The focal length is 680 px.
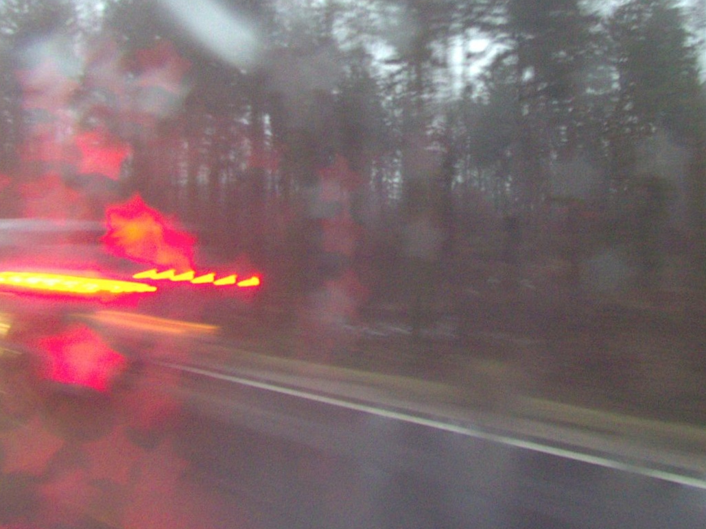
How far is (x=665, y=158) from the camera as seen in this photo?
1141 centimetres

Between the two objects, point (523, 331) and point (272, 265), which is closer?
point (272, 265)

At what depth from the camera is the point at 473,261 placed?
11.8 meters

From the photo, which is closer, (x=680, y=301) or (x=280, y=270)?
(x=280, y=270)

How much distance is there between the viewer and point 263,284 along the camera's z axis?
4526mm

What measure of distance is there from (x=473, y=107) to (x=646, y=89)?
16.5 ft

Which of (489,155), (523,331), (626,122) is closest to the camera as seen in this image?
(523,331)

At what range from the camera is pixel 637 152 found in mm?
12686

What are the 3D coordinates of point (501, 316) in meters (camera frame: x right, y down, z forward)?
(2.45, 0.83, 11.25)

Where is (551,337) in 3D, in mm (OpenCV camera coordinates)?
(3502, 1247, 12048)

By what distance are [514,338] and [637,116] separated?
5.23m

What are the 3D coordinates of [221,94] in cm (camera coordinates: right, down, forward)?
(-494, -624, 2564)

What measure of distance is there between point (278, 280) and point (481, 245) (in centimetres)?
1886

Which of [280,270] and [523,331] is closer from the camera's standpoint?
[280,270]

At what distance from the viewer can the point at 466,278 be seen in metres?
12.4

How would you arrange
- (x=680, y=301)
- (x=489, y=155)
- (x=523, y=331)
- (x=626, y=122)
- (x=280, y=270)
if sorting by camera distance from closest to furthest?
(x=280, y=270) → (x=680, y=301) → (x=523, y=331) → (x=626, y=122) → (x=489, y=155)

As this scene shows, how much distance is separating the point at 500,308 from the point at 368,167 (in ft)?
77.6

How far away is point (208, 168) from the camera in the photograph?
25.7m

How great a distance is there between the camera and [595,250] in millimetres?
16468

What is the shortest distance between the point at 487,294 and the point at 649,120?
478cm

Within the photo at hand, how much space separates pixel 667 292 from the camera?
32.2 ft

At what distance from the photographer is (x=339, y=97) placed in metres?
34.1

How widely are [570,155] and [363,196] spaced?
58.4ft
